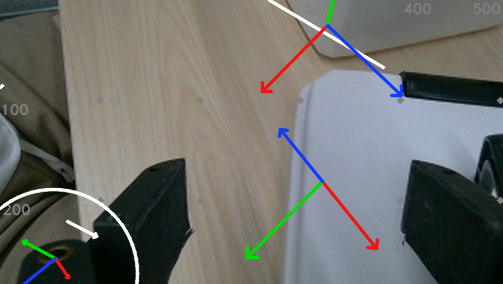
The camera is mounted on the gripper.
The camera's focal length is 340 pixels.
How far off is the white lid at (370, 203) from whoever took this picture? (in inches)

5.9 in

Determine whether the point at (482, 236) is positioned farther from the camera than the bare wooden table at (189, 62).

no

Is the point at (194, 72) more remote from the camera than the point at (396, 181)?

yes

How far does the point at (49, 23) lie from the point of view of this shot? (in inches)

14.0 in

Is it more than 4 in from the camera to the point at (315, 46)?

yes

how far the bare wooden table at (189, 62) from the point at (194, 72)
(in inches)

0.4 in

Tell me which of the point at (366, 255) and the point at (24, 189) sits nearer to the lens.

the point at (366, 255)

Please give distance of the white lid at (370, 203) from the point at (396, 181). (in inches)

0.7 in

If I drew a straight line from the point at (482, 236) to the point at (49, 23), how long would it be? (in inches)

16.1 in

